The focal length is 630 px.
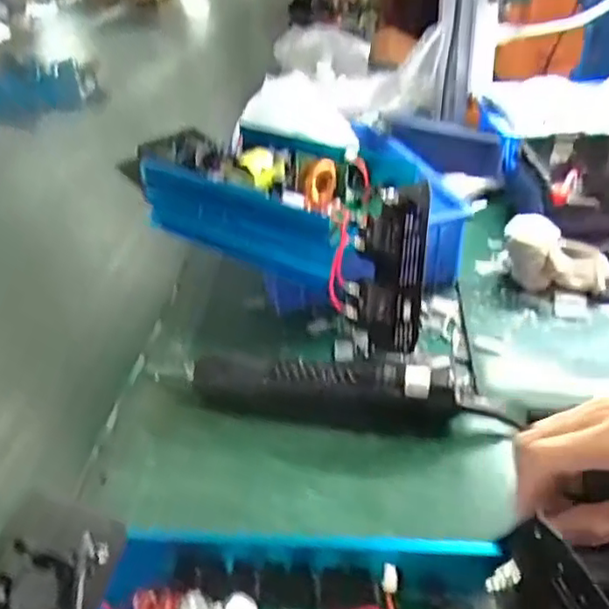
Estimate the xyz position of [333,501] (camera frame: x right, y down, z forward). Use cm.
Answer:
(1.9, 12.8, 41.2)

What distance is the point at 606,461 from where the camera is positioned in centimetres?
32.0

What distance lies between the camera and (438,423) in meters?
0.443

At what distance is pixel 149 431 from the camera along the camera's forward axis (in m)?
0.463

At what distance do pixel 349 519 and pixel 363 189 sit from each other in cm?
29.2

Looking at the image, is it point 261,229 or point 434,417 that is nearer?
point 434,417

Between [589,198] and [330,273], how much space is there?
11.16 inches

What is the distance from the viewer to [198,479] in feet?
1.400

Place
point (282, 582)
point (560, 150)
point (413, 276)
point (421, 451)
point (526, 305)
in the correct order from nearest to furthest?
point (282, 582)
point (421, 451)
point (413, 276)
point (526, 305)
point (560, 150)

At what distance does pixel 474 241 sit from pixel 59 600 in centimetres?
52.6

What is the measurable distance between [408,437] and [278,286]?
185mm

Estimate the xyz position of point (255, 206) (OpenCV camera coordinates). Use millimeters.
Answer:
(-39, -78, 508)

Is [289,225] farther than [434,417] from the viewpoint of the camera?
Yes

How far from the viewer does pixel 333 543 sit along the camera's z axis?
0.320m

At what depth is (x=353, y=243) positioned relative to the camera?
49.8 cm

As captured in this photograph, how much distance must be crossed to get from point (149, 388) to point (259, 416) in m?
0.095

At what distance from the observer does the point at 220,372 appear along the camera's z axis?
48.3 centimetres

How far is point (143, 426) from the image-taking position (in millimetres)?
467

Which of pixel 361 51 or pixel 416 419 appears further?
pixel 361 51

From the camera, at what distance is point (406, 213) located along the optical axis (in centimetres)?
52.8

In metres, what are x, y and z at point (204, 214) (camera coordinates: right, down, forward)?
(-0.086, -0.077, 0.540)

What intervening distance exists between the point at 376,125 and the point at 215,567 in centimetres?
60.0

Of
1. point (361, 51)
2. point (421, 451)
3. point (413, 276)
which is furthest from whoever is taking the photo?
point (361, 51)
